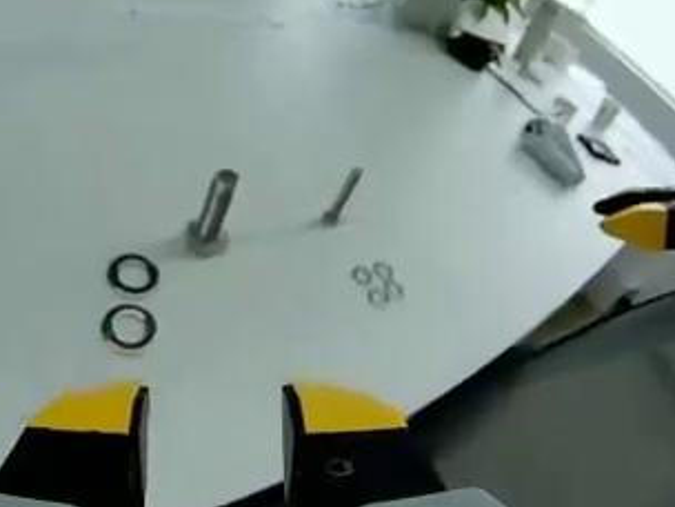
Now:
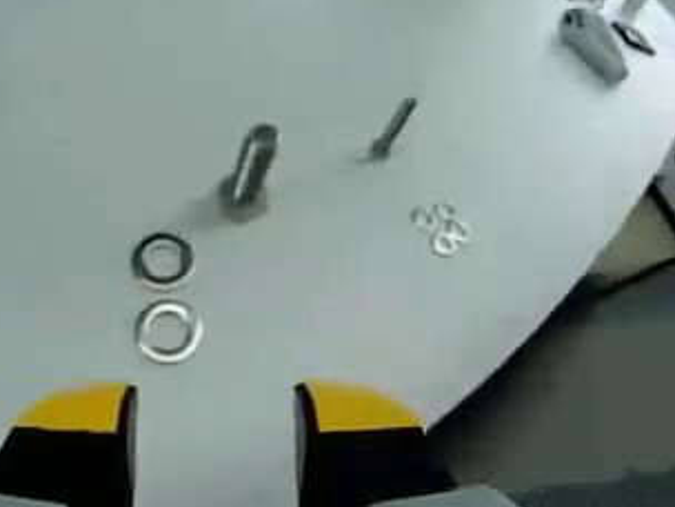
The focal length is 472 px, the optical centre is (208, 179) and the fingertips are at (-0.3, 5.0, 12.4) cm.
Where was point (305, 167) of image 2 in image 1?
[264, 224]
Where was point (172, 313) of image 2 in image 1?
[136, 316]
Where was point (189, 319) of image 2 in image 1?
[151, 321]
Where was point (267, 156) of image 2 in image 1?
[228, 196]
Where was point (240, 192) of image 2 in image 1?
[206, 231]
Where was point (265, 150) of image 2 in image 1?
[227, 190]
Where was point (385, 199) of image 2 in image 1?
[330, 256]
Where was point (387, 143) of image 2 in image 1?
[336, 212]
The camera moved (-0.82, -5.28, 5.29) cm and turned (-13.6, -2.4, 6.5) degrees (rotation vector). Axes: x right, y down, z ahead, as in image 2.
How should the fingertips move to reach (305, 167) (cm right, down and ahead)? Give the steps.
Same point in image 1: (264, 224)
Lens distortion: small
Without the rotation = (264, 224) rotated by (13.6, 2.4, -6.5) degrees = (283, 104)
Disparity in y = 104 - 167 = -63 px
Pixels from centre = 104 - 179 = -75 px
Depth = (focal length * move down - pixels from centre * move ahead) / disparity = (472 * (-5.28) - (-75) * 5.29) / (-63) = (-2492.16 - (-396.75)) / (-63) = -2095.41 / (-63) = 33.3 cm
Right of the camera = (x - centre x) * depth / focal length = (305 - 208) * 33.3 / 472 = 6.8 cm
Down from the camera = (y - centre y) * depth / focal length = (167 - 179) * 33.3 / 472 = -0.8 cm
Offset = (right, down, depth) - fingertips = (6.8, -0.8, 33.3) - (-0.3, 5.0, 12.4) = (7.1, -5.8, 20.9) cm
Between the fingers? no
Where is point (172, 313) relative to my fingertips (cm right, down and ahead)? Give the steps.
Same point in image 1: (136, 316)
Lens distortion: small
Without the rotation = (136, 316) rotated by (13.6, 2.4, -6.5) degrees = (168, 206)
Disparity in y = 206 - 313 = -107 px
Pixels from centre = 206 - 179 = 27 px
Depth = (focal length * move down - pixels from centre * move ahead) / disparity = (472 * (-5.28) - 27 * 5.29) / (-107) = (-2492.16 - 142.83) / (-107) = -2634.99 / (-107) = 24.6 cm
Right of the camera ≈ -1.9 cm
Down from the camera ≈ 7.2 cm
Offset = (right, down, depth) - fingertips = (-1.9, 7.2, 24.6) - (-0.3, 5.0, 12.4) = (-1.6, 2.2, 12.2) cm
Between the fingers? no
